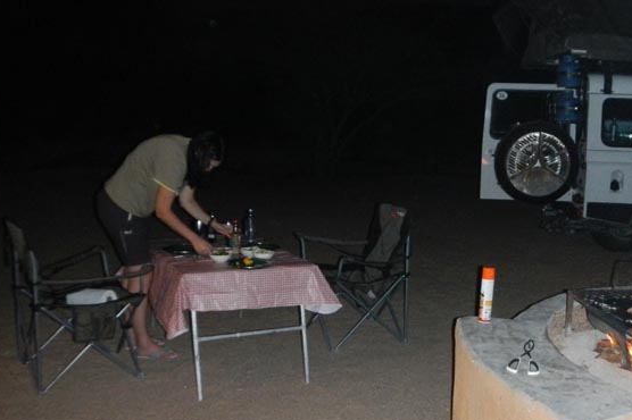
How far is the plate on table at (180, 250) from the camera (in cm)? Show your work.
Edge pixels: (161, 249), (193, 248)
Real size ≈ 20.3 cm
Apparent size = √((193 - 161)² + (249 - 248)²) = 32 px
Focal length ≈ 680 px
Depth = focal length × real size / apparent size = 680 × 20.3 / 32 = 431.4 cm
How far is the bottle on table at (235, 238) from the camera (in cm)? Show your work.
Edge pixels: (235, 221), (235, 255)
Real size ≈ 21.3 cm
Apparent size = 255 - 221 = 34 px
Depth = focal length × real size / apparent size = 680 × 21.3 / 34 = 426.0 cm
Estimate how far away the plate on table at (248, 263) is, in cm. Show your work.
Edge pixels: (227, 262), (268, 262)
Real size ≈ 23.8 cm
Apparent size = 268 - 227 = 41 px
Depth = focal length × real size / apparent size = 680 × 23.8 / 41 = 394.7 cm
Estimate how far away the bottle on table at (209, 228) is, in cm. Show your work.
Edge pixels: (210, 214), (211, 243)
Real size ≈ 20.0 cm
Apparent size = √((211 - 210)² + (243 - 214)²) = 29 px
Depth = focal length × real size / apparent size = 680 × 20.0 / 29 = 469.0 cm
